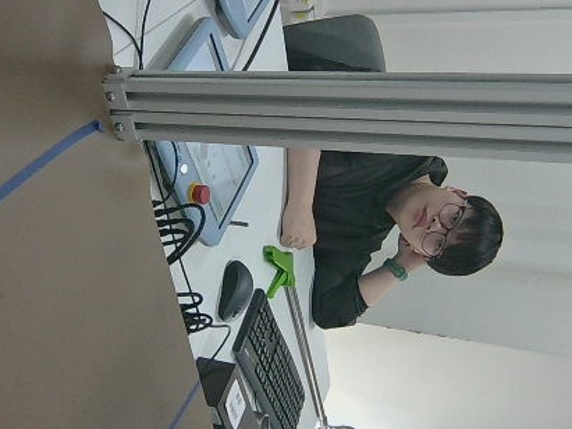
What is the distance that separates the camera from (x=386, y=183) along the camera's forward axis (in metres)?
1.532

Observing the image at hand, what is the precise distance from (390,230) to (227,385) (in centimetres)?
72.5

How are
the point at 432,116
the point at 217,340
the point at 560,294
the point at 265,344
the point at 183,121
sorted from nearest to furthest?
the point at 432,116
the point at 183,121
the point at 217,340
the point at 265,344
the point at 560,294

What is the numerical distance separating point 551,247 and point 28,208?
2365 mm

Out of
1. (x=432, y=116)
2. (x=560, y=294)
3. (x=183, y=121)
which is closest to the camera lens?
(x=432, y=116)

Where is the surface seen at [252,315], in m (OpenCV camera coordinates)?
(-0.063, 0.188, 1.219)

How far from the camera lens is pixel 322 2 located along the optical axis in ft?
8.247

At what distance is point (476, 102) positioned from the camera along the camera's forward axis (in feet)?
1.607

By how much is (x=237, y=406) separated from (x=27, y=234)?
2.108ft

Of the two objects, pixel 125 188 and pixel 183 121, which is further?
pixel 125 188

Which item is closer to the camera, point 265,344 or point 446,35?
point 265,344

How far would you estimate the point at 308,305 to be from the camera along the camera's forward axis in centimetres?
159.6

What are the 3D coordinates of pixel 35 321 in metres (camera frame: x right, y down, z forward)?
(-0.212, 0.090, 0.543)

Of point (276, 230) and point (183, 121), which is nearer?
point (183, 121)

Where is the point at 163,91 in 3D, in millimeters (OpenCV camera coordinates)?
(-110, -110, 570)

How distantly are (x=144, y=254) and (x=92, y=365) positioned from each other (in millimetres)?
126

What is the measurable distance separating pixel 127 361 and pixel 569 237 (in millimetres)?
2253

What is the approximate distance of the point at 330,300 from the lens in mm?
1590

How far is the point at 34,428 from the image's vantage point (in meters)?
0.556

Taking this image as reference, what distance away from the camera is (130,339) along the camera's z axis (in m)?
0.681

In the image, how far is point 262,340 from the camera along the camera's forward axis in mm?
1275

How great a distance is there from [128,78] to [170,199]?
340 mm

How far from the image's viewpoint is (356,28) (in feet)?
4.961
